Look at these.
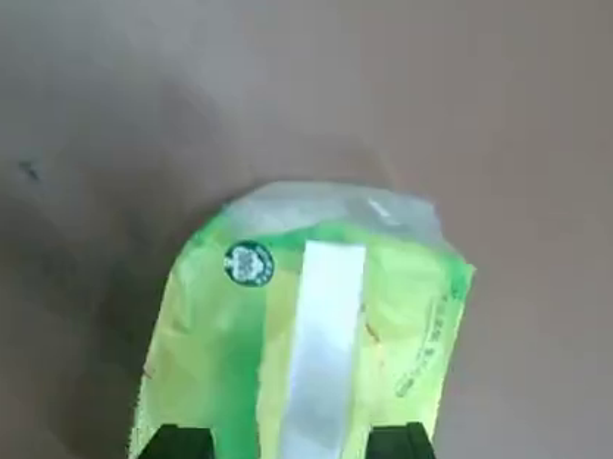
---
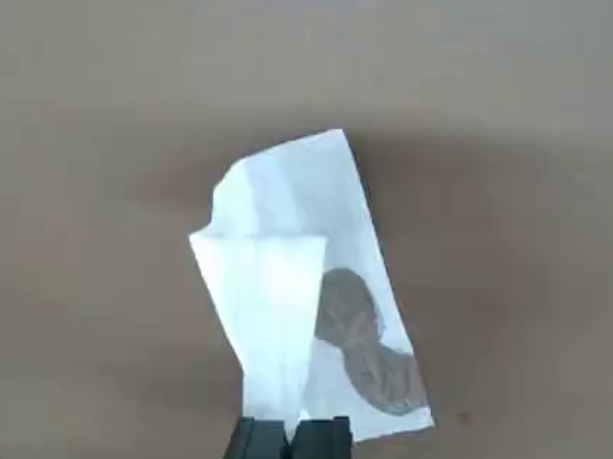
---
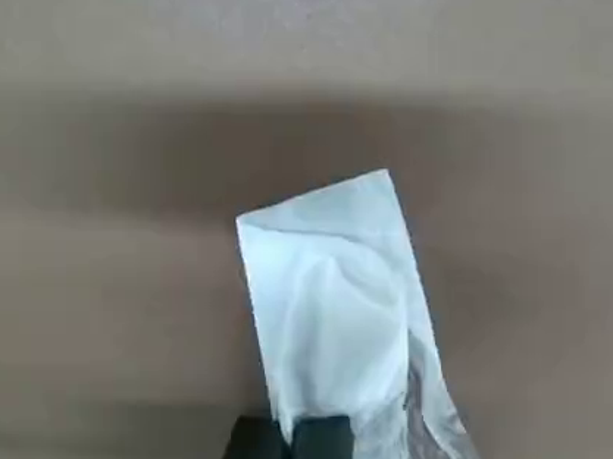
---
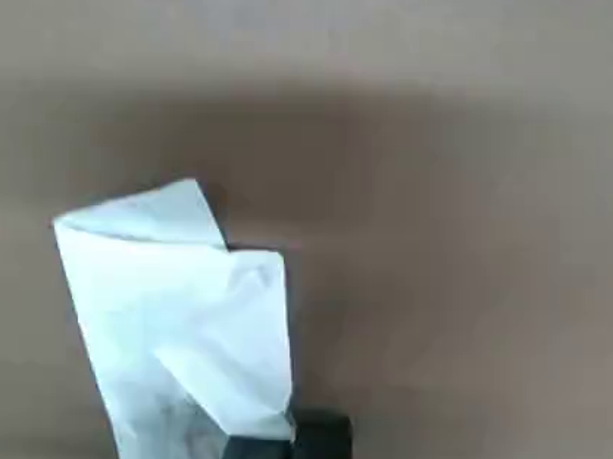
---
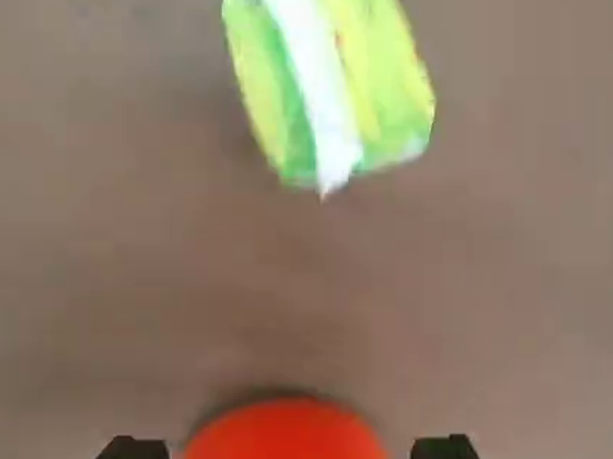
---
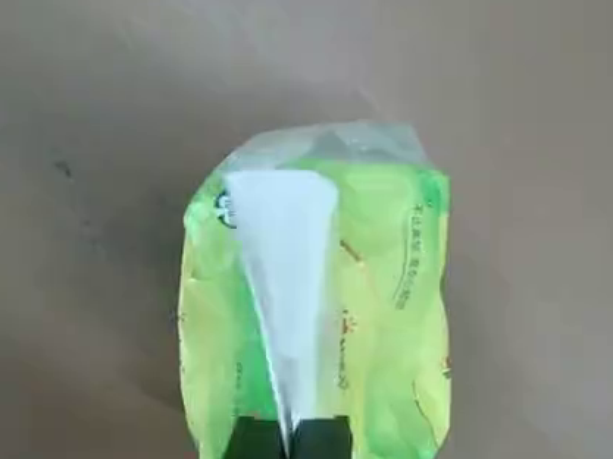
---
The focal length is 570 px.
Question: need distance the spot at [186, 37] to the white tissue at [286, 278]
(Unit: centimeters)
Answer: About 12.1 cm.

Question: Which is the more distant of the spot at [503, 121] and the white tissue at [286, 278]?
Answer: The spot at [503, 121].

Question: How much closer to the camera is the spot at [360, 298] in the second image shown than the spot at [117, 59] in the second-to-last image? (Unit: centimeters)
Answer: 15.3 cm.

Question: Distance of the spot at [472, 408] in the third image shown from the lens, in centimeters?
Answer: About 16.7 cm.

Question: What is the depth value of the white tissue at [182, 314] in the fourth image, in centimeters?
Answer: About 15.6 cm.

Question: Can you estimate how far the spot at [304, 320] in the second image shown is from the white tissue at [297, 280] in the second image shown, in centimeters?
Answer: About 1.1 cm.

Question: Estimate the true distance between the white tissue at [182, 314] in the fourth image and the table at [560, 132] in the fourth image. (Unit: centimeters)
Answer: About 11.0 cm.

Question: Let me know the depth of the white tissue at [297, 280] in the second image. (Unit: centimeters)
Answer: About 15.9 cm.

